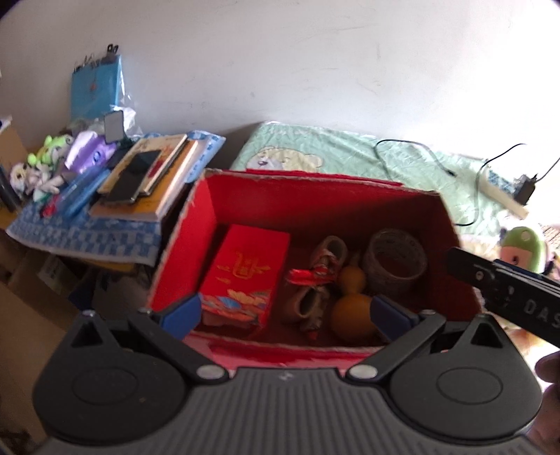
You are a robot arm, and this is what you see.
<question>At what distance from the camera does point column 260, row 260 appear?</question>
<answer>31.8 cm</answer>
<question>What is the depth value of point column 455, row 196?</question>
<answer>49.3 cm</answer>
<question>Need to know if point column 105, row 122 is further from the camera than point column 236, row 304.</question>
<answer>yes</answer>
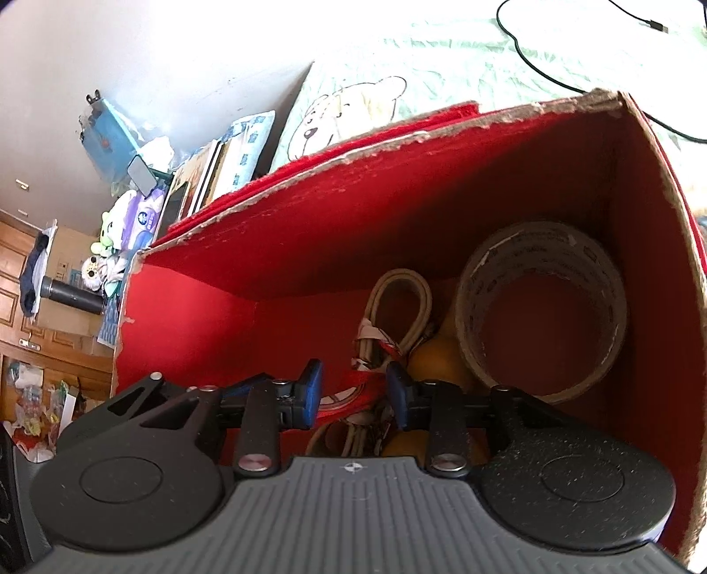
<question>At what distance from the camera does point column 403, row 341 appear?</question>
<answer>18.5 cm</answer>
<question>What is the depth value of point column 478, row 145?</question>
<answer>10.1 cm</answer>
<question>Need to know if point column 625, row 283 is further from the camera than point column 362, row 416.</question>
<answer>no</answer>
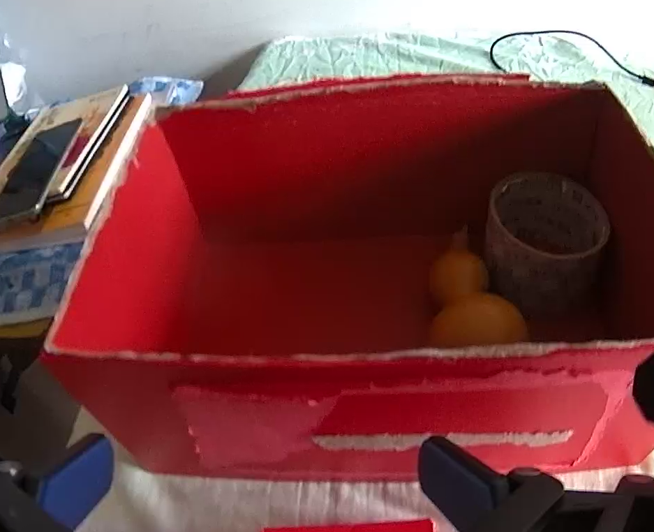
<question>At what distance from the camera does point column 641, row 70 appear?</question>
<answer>54.9 cm</answer>
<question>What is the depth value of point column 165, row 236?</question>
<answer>32.8 cm</answer>
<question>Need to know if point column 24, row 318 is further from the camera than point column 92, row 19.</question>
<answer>no</answer>
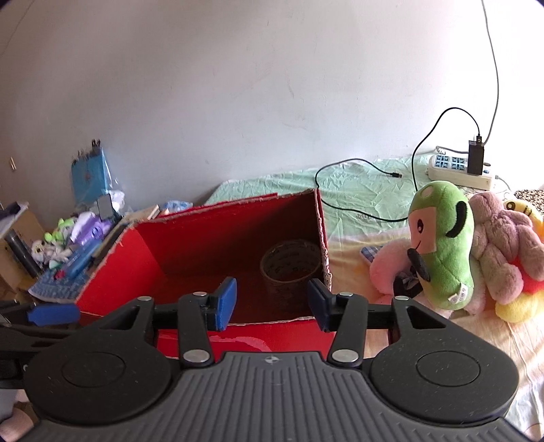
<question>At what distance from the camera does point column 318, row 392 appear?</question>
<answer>4.1 cm</answer>
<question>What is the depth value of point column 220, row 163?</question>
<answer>75.2 cm</answer>
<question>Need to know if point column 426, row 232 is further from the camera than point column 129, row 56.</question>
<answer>no</answer>
